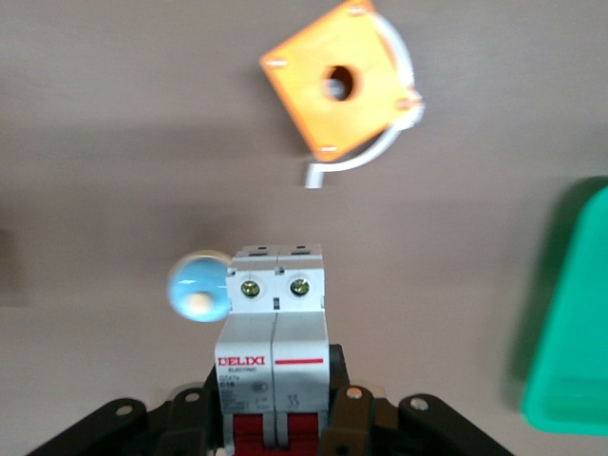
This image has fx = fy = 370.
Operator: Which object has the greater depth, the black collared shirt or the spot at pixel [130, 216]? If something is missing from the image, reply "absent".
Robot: absent
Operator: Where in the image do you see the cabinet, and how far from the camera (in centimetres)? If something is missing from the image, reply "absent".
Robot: absent
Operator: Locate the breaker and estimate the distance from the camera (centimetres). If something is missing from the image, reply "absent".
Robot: [274, 328], 13 centimeters
